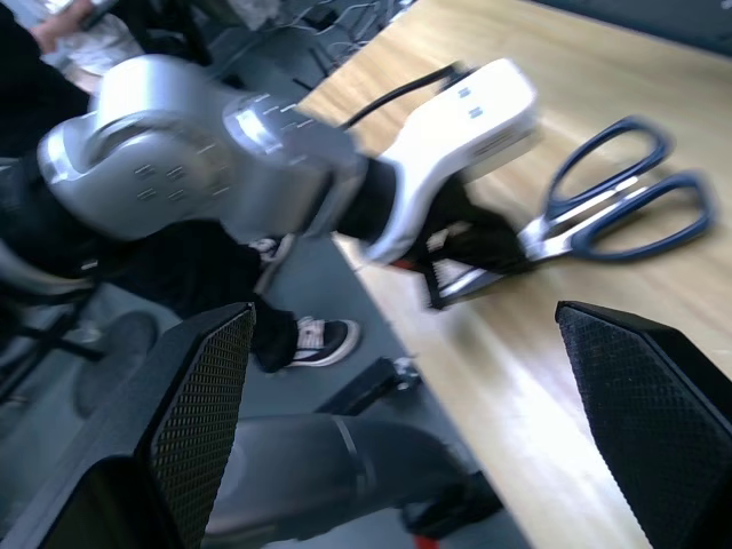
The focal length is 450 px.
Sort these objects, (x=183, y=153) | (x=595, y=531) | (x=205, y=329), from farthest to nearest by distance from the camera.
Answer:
(x=595, y=531) → (x=183, y=153) → (x=205, y=329)

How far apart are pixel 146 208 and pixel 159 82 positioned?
52 millimetres

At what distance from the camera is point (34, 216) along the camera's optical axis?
19.1 centimetres

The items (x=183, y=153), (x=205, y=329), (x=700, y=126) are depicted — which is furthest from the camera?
(x=700, y=126)

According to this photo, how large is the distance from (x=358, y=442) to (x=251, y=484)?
0.118 metres

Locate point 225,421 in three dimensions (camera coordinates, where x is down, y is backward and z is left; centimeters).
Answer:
(2.7, -8.3, 2.5)

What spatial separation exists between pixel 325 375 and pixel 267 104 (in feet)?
3.543

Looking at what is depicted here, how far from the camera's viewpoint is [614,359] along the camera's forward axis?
82mm

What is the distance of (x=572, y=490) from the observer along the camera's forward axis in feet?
0.740

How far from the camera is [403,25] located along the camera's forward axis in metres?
0.544

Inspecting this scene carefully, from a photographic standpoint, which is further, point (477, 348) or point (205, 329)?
point (477, 348)

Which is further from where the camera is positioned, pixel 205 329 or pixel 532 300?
pixel 532 300

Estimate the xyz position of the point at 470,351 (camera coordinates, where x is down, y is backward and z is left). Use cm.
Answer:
(5.0, -29.0, -7.1)

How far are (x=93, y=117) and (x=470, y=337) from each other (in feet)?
0.777

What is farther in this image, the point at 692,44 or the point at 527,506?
the point at 692,44

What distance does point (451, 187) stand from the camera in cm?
22.6

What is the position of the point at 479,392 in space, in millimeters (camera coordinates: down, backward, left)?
(73, -274, -73)

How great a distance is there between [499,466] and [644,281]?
0.437 ft

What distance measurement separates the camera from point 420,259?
0.829 feet

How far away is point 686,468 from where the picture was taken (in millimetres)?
64

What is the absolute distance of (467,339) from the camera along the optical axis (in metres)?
0.295

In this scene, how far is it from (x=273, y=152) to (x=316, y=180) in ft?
0.074

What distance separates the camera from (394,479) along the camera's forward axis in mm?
443
